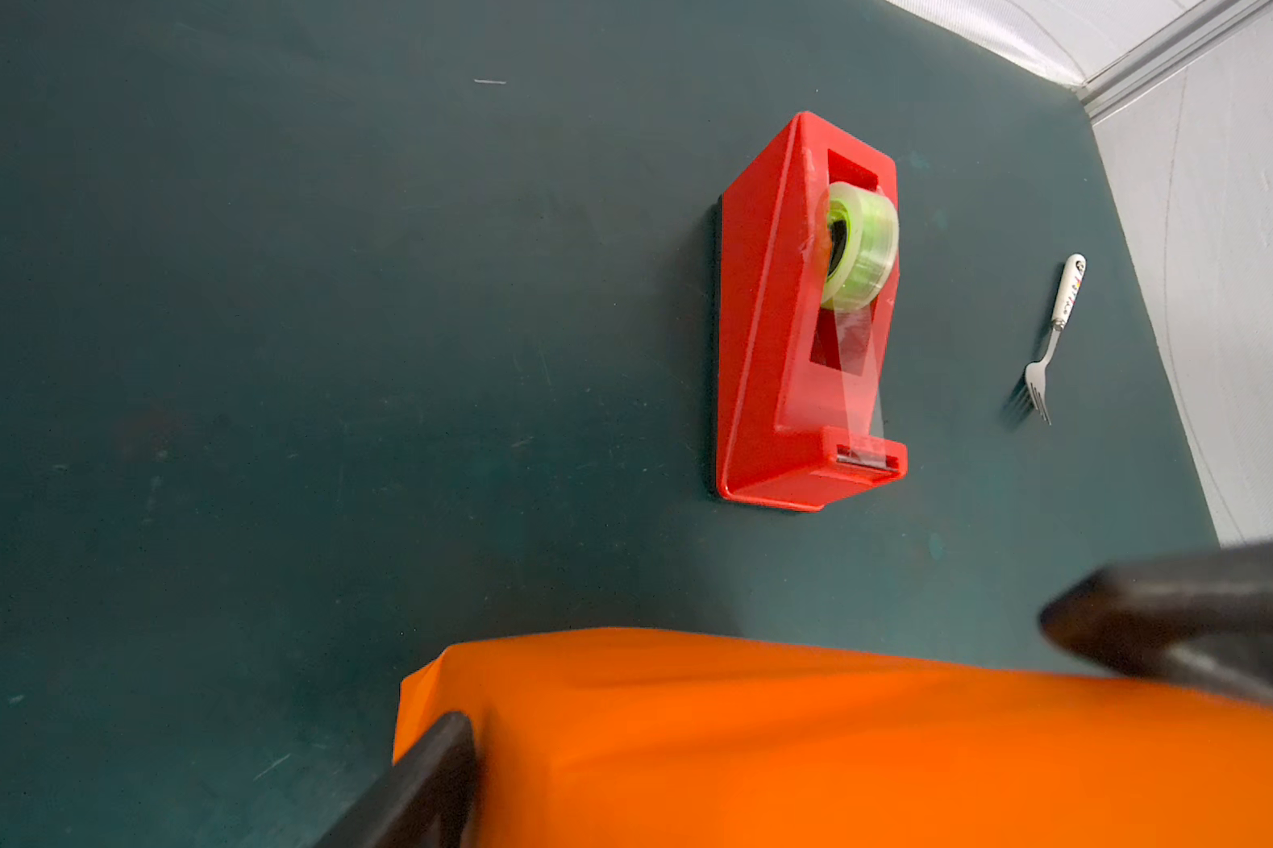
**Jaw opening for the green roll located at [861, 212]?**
Around 25 mm across.

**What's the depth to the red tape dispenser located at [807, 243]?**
The depth is 217 mm.

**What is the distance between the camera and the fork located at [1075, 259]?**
Maybe 450 mm.

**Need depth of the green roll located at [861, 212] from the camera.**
The green roll located at [861, 212] sits about 212 mm away.

